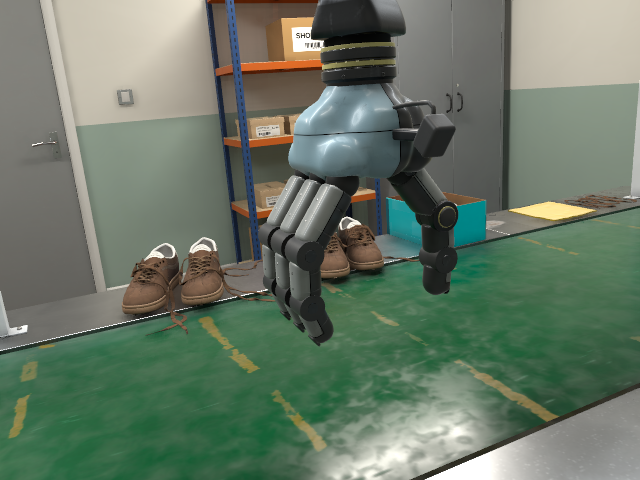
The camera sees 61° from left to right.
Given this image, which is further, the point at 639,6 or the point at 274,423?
the point at 639,6

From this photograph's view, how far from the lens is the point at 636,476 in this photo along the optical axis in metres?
0.577

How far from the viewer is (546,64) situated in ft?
11.743

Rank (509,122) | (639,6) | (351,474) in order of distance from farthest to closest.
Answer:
(509,122) → (639,6) → (351,474)

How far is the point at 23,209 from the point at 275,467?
9.807 ft

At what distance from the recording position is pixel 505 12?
3.815 m

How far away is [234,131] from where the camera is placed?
138.80 inches

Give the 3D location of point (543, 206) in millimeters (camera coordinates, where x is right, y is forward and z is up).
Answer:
(738, 1783, 111)

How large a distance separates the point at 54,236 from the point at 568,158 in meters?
3.270

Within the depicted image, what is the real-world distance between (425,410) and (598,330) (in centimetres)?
39.2

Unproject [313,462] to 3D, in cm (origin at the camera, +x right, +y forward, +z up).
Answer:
(-0.8, 65.0, -26.8)

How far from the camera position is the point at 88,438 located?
733 mm

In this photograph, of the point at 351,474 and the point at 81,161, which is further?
the point at 81,161

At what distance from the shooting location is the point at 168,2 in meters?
3.197

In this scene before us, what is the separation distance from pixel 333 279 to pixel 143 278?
1.407 feet

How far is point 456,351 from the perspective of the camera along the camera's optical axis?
2.926 feet

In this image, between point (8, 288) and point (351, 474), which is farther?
point (8, 288)

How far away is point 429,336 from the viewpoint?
95.2 centimetres

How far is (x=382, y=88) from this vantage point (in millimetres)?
411

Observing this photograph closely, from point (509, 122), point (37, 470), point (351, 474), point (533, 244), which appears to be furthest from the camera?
point (509, 122)

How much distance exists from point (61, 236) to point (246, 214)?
1.102 metres

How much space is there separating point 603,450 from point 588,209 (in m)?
1.239

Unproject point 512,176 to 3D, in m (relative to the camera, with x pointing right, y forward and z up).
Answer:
(1.438, 4.033, 0.474)
